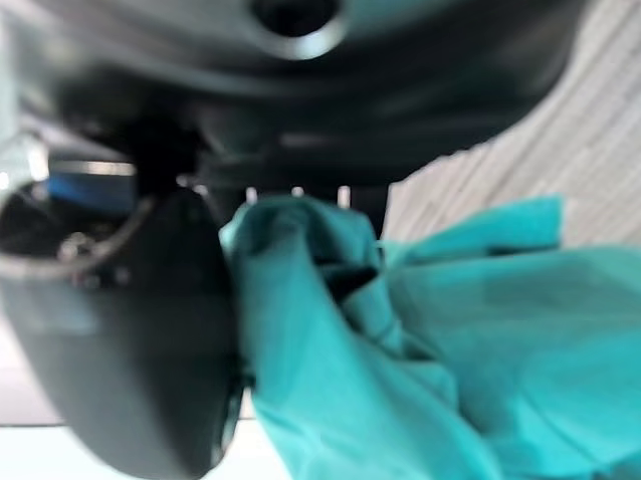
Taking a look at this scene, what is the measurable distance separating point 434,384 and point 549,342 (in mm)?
53

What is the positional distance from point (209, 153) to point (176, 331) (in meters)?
0.038

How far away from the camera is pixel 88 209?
0.053 meters

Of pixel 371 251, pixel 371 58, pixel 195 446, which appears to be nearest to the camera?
pixel 371 58

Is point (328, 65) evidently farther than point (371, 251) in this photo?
No

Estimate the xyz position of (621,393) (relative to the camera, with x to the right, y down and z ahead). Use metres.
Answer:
(0.096, 0.049, 0.093)

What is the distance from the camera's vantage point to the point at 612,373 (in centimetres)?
9.9

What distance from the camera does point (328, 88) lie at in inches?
1.96

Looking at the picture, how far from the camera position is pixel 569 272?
5.45 inches

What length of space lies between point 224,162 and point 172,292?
31 mm

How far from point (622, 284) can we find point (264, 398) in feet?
0.486

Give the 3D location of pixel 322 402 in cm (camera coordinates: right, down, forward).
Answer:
(0.0, 4.2, 7.7)

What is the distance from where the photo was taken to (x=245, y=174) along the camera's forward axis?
0.241 feet

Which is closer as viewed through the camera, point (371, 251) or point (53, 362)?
point (53, 362)

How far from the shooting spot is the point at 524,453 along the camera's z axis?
0.312ft

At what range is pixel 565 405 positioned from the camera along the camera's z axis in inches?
3.81

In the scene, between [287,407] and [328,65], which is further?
[287,407]

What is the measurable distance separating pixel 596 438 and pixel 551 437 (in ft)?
0.043

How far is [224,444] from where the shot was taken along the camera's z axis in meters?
0.082

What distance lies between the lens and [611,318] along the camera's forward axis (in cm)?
11.8

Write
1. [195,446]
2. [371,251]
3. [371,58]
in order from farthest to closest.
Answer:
1. [371,251]
2. [195,446]
3. [371,58]

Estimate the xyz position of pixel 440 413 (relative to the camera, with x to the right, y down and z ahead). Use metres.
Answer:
(0.035, 0.051, 0.088)

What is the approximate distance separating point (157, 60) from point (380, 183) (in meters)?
0.057
